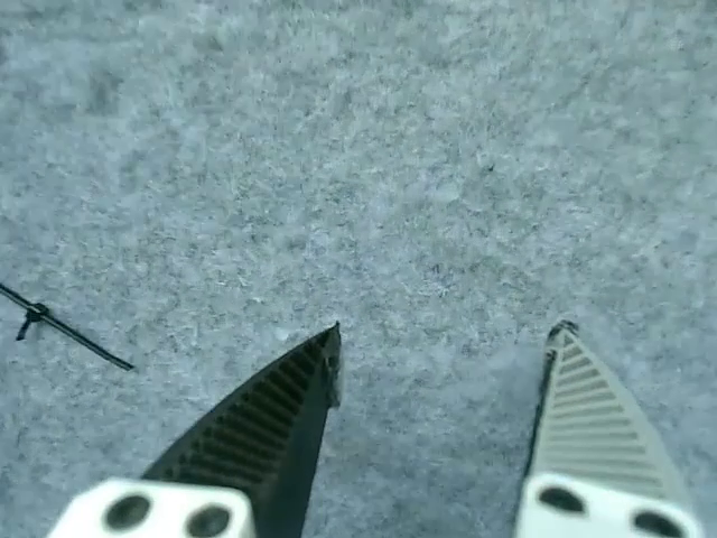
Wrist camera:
> Assess if point (560,436) is at a larger distance from the camera than point (375,176). (yes/no)
no
> From the viewpoint of this shot, is point (277,144) under 31 cm away? (yes/no)
yes
> What depth would a depth sensor at the camera report for point (597,304)?
~14.1 cm
> the depth at point (220,256)?
~14.9 cm
